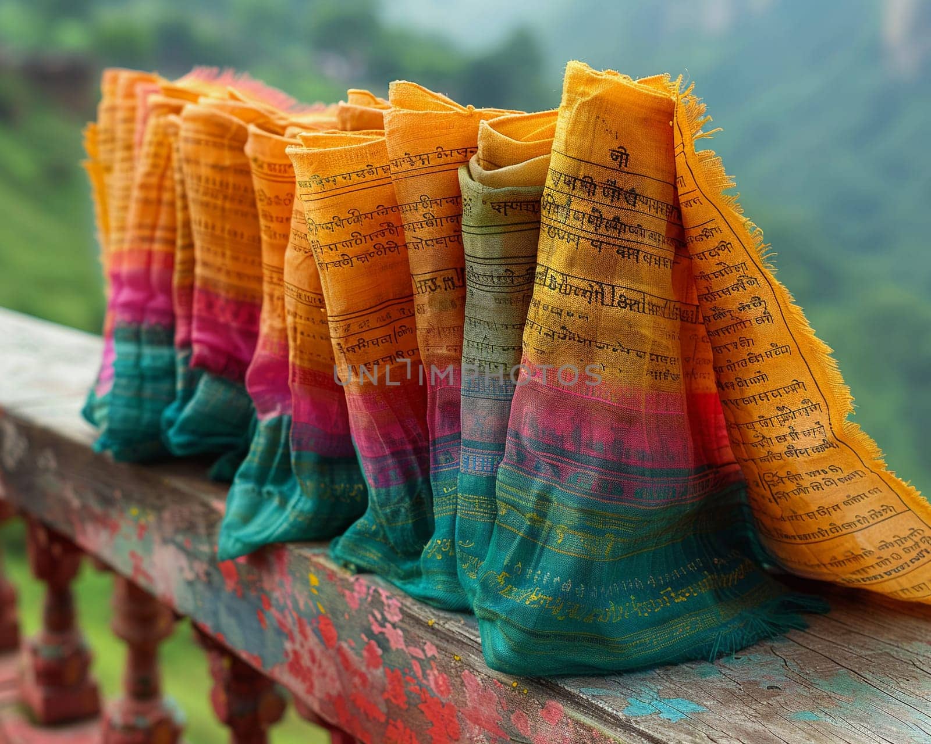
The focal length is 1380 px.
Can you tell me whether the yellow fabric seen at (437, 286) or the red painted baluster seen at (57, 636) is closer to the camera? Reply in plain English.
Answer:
The yellow fabric is closer.
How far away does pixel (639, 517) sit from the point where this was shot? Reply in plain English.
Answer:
71.2 cm from the camera.
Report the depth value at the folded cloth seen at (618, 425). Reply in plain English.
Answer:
About 70.4 cm.
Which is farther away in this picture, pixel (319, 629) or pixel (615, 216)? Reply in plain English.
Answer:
That's pixel (319, 629).
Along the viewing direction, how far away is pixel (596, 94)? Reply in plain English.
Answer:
Approximately 68.1 cm.
